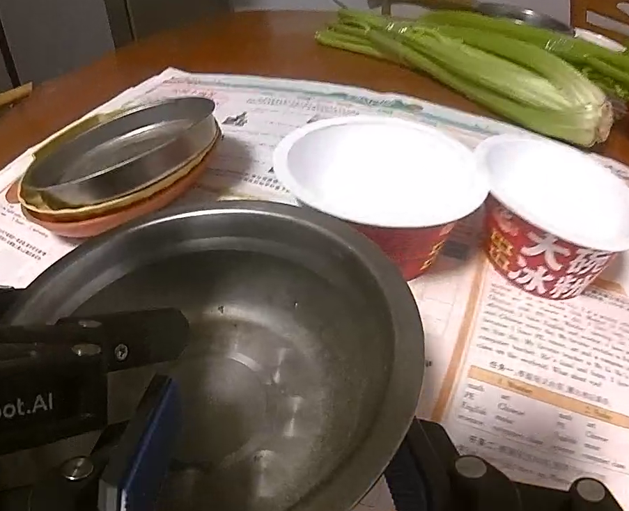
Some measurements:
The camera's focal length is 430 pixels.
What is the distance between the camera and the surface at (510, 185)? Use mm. 237 millimeters
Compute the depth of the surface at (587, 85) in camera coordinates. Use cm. 30.2 centimeters
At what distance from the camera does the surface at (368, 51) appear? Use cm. 49.5 centimeters
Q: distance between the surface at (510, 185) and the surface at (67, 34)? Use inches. 44.8 inches
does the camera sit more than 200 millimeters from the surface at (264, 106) yes
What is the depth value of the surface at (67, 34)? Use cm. 88.2 centimeters
